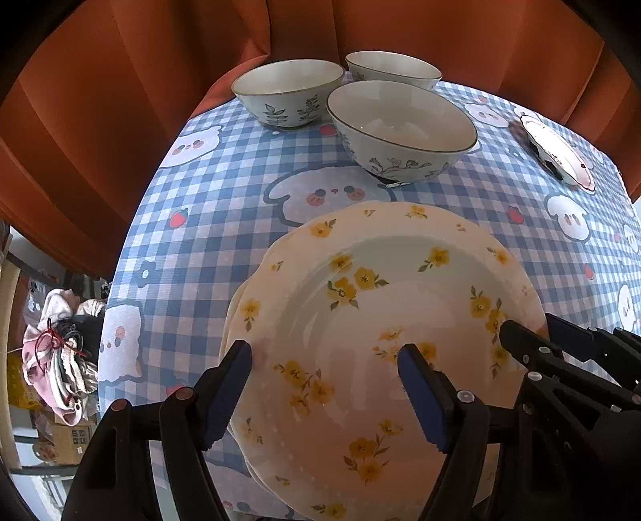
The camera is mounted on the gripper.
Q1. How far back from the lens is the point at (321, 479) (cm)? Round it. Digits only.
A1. 10

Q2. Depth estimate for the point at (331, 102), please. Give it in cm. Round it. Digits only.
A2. 16

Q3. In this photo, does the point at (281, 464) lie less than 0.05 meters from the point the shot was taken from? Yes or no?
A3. No.

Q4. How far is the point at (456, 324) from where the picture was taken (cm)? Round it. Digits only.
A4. 14

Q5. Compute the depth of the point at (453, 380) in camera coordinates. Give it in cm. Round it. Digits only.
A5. 14

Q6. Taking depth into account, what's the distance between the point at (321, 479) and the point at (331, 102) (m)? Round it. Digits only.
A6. 0.25

